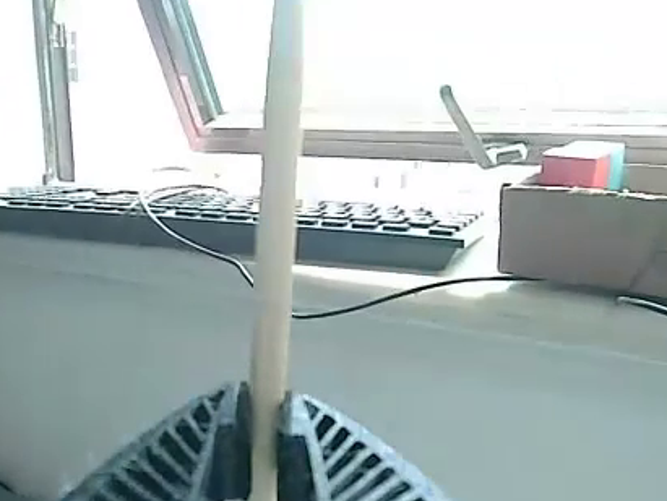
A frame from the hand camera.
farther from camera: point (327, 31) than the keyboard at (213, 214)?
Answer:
Yes
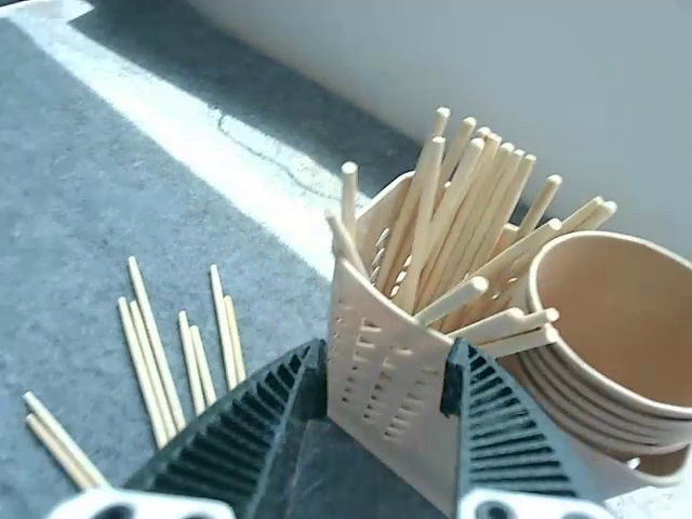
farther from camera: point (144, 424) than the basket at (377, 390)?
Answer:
Yes
